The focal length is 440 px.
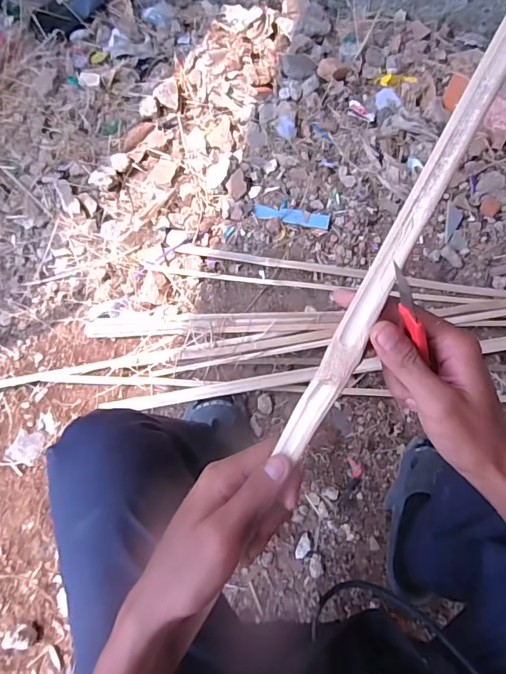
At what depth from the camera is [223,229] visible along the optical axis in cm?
110.4

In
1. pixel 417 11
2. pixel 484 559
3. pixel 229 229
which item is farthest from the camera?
pixel 417 11

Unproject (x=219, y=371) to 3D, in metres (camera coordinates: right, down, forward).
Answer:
(-0.070, 0.073, 0.990)

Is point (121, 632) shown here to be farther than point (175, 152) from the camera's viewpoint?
No

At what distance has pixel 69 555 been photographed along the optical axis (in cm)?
42.4

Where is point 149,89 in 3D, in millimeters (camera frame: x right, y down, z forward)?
(-303, -726, 1281)

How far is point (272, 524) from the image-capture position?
0.330 m

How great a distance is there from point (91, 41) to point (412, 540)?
1579 millimetres

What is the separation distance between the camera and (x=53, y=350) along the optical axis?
3.537 ft

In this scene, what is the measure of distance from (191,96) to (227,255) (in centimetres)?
52.0

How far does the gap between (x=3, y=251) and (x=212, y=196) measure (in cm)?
55.3

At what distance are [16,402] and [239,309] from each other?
0.534m

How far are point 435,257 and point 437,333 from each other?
0.826 m

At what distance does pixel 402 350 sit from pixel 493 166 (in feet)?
3.359

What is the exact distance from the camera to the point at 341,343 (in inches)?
11.95

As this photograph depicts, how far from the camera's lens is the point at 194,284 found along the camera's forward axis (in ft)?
3.468

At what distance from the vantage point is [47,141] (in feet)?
4.037

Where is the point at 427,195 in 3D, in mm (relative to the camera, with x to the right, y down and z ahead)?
(115, -93, 280)

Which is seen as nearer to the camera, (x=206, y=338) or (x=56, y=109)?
(x=206, y=338)

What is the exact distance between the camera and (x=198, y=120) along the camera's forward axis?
3.987 feet

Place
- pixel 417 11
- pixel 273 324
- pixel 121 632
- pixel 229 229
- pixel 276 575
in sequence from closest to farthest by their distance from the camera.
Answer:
pixel 121 632, pixel 276 575, pixel 273 324, pixel 229 229, pixel 417 11

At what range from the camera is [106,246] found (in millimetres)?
1109

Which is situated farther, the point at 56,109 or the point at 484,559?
the point at 56,109
